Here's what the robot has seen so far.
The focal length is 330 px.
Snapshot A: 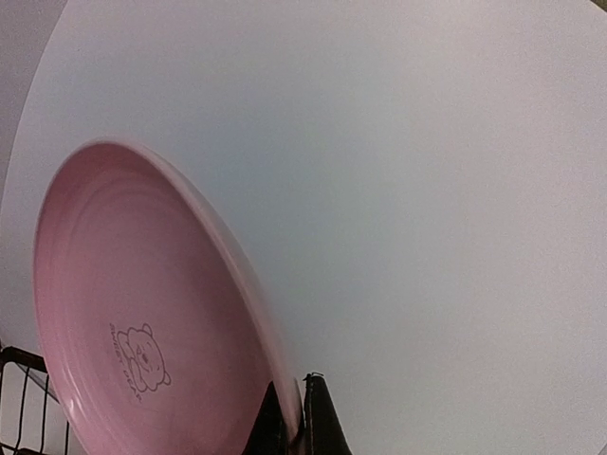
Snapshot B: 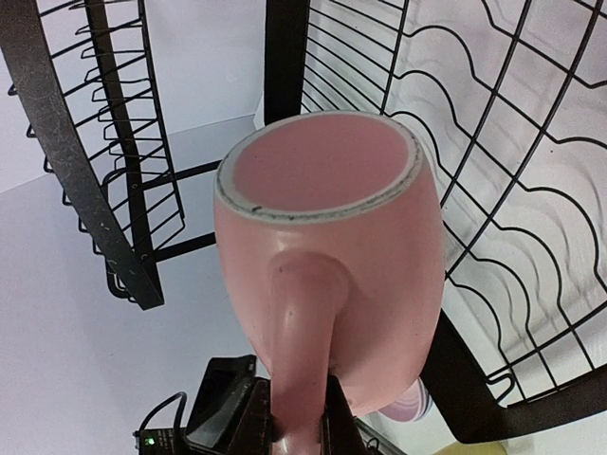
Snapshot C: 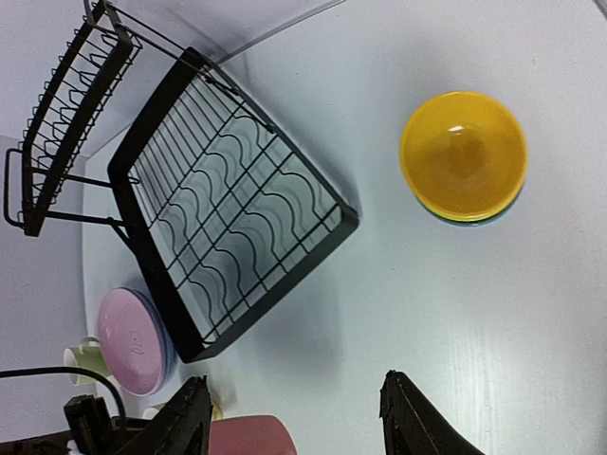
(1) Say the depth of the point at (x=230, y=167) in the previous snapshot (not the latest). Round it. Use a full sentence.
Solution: From the lens, the point at (x=230, y=167) in the previous snapshot (not the latest) is about 9 cm away.
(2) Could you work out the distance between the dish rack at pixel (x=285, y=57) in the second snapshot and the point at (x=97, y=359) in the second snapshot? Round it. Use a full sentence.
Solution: A straight line from the dish rack at pixel (x=285, y=57) in the second snapshot to the point at (x=97, y=359) in the second snapshot would be 64 cm long.
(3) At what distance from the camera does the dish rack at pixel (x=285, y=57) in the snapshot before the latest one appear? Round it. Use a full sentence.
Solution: The camera sees the dish rack at pixel (x=285, y=57) in the snapshot before the latest one at a depth of 33 cm.
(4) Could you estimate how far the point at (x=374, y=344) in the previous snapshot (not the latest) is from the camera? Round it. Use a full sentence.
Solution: Along the camera's viewing axis, the point at (x=374, y=344) in the previous snapshot (not the latest) is 8 cm out.
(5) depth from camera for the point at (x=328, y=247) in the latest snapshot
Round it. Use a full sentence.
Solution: The distance between the lens and the point at (x=328, y=247) in the latest snapshot is 35 cm.
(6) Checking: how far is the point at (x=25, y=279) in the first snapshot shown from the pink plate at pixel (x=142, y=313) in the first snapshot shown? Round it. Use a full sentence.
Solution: The distance of the point at (x=25, y=279) in the first snapshot shown from the pink plate at pixel (x=142, y=313) in the first snapshot shown is about 47 cm.
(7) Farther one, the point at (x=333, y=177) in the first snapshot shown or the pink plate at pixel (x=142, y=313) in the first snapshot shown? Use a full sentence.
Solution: Of the point at (x=333, y=177) in the first snapshot shown and the pink plate at pixel (x=142, y=313) in the first snapshot shown, the more remote from the camera is the point at (x=333, y=177) in the first snapshot shown.
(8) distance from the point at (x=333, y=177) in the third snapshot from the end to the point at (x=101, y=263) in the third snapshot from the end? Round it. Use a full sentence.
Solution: Between the point at (x=333, y=177) in the third snapshot from the end and the point at (x=101, y=263) in the third snapshot from the end, the distance is 24 cm.
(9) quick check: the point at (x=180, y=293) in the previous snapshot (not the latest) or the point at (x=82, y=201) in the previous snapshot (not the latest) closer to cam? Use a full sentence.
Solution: Looking at the point at (x=180, y=293) in the previous snapshot (not the latest) and the point at (x=82, y=201) in the previous snapshot (not the latest), the camera sits closer to the point at (x=82, y=201) in the previous snapshot (not the latest).
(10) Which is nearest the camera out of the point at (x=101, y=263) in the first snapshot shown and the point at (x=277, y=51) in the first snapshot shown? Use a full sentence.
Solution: In the comparison between the point at (x=101, y=263) in the first snapshot shown and the point at (x=277, y=51) in the first snapshot shown, the closer to the camera is the point at (x=101, y=263) in the first snapshot shown.
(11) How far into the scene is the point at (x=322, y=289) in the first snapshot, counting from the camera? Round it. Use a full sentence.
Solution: The distance from the camera to the point at (x=322, y=289) in the first snapshot comes out to 34 cm.
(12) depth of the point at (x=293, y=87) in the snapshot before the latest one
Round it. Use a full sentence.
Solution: The point at (x=293, y=87) in the snapshot before the latest one is at a depth of 36 cm.
